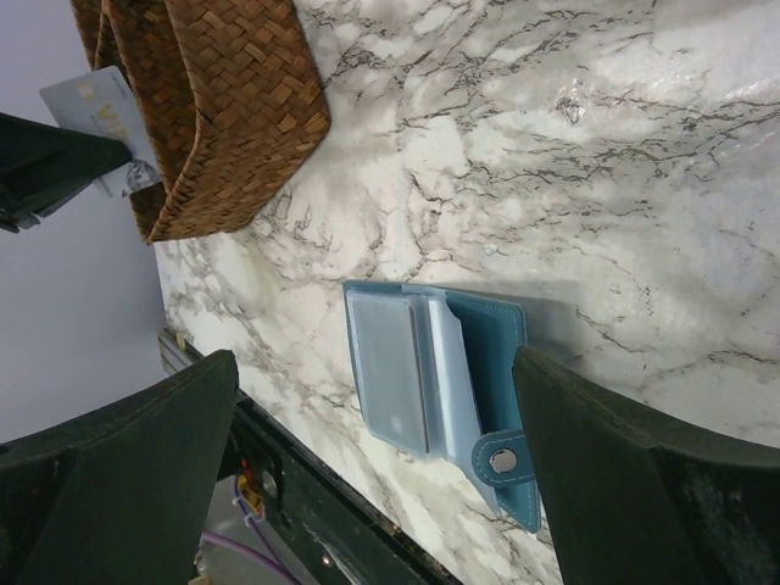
If this photo were printed on thin paper and viewed from the printed side, on which side would the woven basket @ 221,70 be: left or right? Left.
Suppose the planner mirrors the frame horizontally. Which side, left or right, holds the grey credit card @ 93,104? Right.
